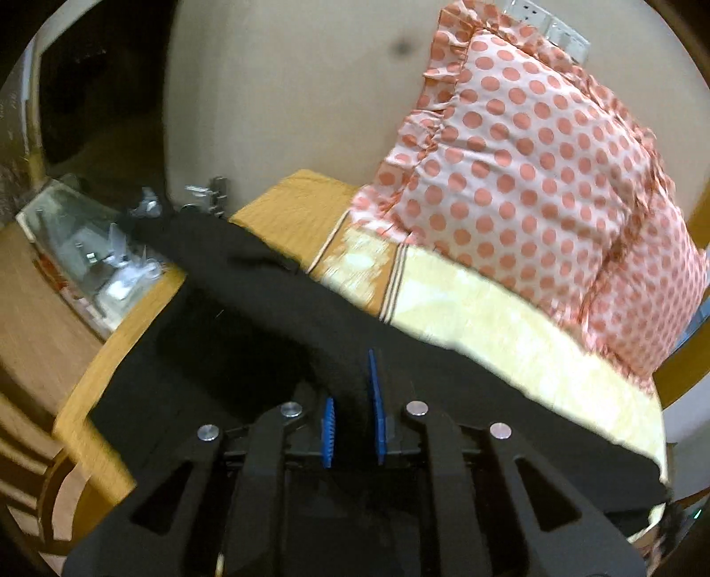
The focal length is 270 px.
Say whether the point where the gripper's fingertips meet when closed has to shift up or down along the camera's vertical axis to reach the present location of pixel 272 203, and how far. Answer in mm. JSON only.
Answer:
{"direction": "up", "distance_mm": 172}

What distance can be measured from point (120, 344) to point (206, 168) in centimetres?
57.3

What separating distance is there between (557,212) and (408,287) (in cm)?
28.0

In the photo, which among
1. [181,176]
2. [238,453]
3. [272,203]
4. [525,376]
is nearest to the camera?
[238,453]

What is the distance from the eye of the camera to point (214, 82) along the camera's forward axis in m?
0.436

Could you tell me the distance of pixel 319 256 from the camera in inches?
13.96

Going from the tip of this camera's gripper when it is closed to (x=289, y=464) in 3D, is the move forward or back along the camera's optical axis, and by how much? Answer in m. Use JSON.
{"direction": "back", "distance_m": 0.071}

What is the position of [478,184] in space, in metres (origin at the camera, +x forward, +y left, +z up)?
(0.353, -0.185, 0.156)

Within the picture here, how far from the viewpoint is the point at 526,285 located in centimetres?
40.4

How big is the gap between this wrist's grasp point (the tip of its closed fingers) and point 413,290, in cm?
24.5

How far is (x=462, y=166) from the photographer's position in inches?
13.78

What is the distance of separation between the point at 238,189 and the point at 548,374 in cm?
76.1

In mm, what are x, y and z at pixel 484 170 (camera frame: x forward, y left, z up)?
(343, -193, 177)

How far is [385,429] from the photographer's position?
7.0cm

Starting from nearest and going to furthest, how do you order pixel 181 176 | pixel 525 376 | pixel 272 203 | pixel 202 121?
1. pixel 525 376
2. pixel 272 203
3. pixel 202 121
4. pixel 181 176

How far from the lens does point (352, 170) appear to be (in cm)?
52.2

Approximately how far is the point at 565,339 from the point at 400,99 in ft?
1.752

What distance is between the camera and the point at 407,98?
39.9 cm

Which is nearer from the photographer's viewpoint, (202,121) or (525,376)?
(525,376)

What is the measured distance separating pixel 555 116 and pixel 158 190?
0.776 meters

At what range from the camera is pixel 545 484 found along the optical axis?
41 mm

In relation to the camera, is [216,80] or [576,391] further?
[216,80]

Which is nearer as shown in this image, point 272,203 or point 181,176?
point 272,203

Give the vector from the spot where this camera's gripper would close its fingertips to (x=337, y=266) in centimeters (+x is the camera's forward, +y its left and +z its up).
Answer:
(22.2, 2.0, 6.6)

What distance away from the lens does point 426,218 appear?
1.335 ft

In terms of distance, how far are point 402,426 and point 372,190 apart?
1.465 feet

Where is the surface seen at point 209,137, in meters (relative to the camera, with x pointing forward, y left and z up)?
(0.537, 0.357, 0.383)
